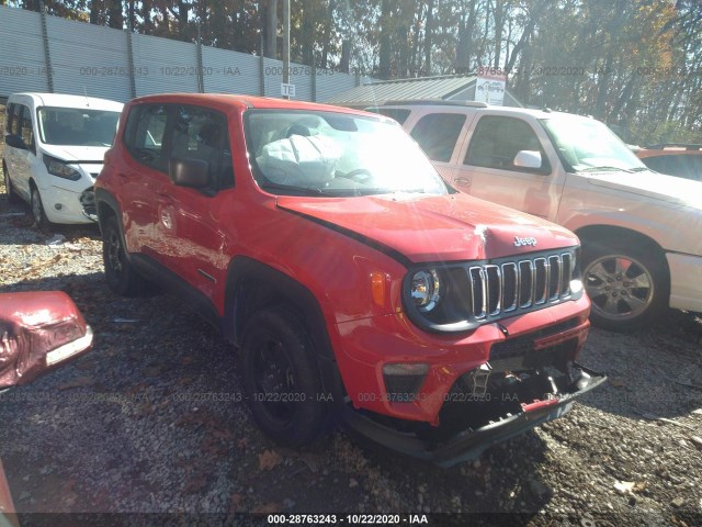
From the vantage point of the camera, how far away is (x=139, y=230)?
407cm

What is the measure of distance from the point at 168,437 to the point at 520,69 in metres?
33.3

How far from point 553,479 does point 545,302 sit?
99 centimetres

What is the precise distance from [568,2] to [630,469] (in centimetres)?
3167

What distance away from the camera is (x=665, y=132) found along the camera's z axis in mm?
25281

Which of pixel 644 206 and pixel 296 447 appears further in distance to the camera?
pixel 644 206

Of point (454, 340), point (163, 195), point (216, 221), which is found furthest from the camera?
point (163, 195)

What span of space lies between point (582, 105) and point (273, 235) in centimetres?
3726

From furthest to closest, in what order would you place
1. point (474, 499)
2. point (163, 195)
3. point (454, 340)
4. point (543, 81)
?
point (543, 81)
point (163, 195)
point (474, 499)
point (454, 340)

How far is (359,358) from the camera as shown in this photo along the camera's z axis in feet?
6.96

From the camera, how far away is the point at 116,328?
4.15m

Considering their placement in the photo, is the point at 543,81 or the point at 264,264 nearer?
the point at 264,264

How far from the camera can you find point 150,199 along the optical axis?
3.81 metres

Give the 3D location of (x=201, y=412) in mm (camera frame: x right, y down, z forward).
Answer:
(-960, 953, 3047)

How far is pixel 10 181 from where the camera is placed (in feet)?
28.0

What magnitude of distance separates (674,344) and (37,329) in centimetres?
508

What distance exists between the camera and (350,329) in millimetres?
2152

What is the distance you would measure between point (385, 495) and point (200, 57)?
20.7 metres

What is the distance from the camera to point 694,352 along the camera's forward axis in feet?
14.2

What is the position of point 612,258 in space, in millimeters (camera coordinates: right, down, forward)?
(2502, -47, 4547)

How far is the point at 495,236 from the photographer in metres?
2.43

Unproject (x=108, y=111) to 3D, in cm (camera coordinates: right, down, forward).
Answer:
(-399, -249, 780)
